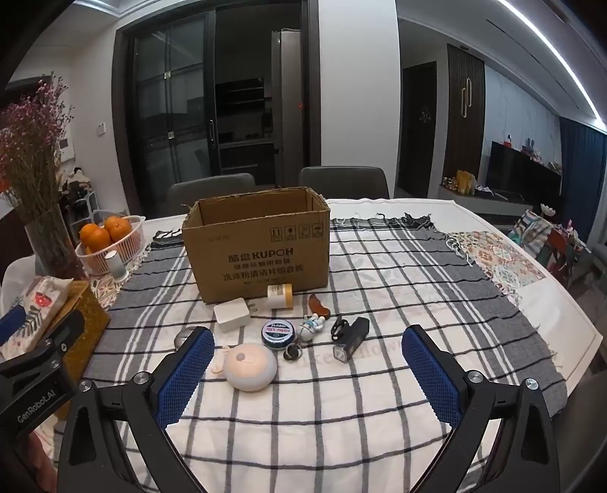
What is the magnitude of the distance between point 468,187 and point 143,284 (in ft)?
9.875

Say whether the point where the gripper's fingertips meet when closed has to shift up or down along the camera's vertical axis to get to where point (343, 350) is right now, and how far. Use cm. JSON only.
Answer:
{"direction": "down", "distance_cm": 8.0}

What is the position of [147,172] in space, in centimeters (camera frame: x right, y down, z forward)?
(-128.8, -71.5, 145.8)

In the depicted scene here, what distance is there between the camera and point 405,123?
10.130 ft

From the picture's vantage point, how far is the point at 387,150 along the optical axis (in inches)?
60.19

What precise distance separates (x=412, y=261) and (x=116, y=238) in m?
0.756

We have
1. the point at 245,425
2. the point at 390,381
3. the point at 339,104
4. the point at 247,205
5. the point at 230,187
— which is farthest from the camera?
the point at 339,104

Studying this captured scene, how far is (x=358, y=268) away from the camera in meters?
0.481

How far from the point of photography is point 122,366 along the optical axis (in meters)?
0.263

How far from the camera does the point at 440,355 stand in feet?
0.252

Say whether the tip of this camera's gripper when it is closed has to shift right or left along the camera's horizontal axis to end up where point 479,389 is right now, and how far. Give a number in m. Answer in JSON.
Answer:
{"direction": "right", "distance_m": 0.056}

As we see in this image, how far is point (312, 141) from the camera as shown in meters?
1.448

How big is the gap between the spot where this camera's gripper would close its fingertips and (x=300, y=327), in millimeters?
206

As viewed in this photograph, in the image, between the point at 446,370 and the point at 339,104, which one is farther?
the point at 339,104

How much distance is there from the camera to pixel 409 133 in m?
3.027

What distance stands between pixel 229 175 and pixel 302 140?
3.503 feet

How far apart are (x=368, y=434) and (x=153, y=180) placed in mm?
2031

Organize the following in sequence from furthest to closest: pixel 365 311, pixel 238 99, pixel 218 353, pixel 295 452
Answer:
pixel 238 99 > pixel 365 311 > pixel 218 353 > pixel 295 452

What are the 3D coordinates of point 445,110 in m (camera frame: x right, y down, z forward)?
(1.684, -1.837, 2.036)

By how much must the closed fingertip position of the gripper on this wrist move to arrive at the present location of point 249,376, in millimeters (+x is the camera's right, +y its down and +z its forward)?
(-71, 102, 123)

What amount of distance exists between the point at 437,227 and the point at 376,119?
3.822ft

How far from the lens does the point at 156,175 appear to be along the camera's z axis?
4.898 ft

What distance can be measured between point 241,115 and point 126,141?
7.451ft

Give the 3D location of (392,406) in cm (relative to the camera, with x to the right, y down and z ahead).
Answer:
(10.5, 18.0, 23.6)

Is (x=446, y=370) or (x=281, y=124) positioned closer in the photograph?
(x=446, y=370)

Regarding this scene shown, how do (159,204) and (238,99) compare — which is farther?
(238,99)

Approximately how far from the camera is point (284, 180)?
5.948 ft
